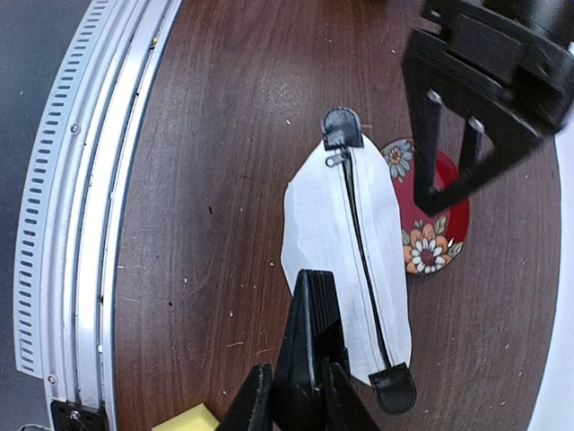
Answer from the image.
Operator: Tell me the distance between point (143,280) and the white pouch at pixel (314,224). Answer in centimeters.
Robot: It's about 17.5cm.
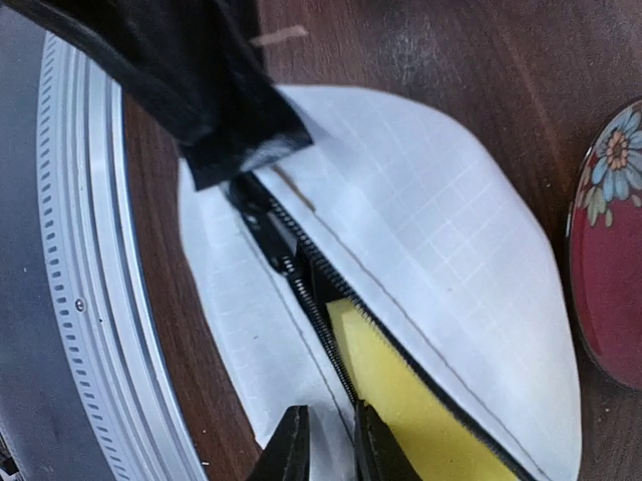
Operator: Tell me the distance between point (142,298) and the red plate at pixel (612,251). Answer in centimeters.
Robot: It's about 27.9cm.
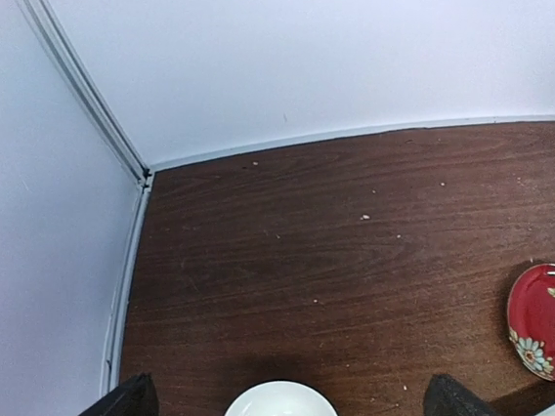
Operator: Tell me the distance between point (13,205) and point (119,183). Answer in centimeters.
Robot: It's about 26.1cm.
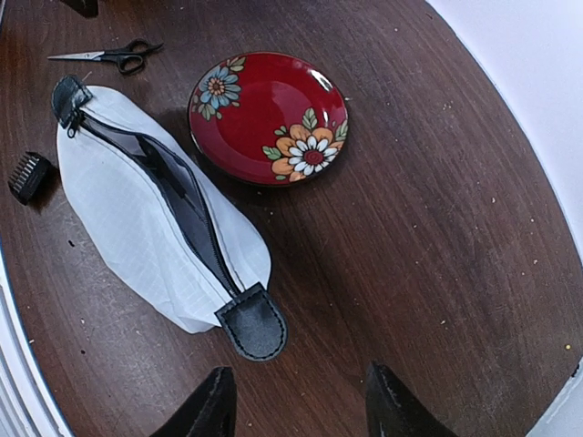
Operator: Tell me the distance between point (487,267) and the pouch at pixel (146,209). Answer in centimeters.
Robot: It's about 35.5cm.
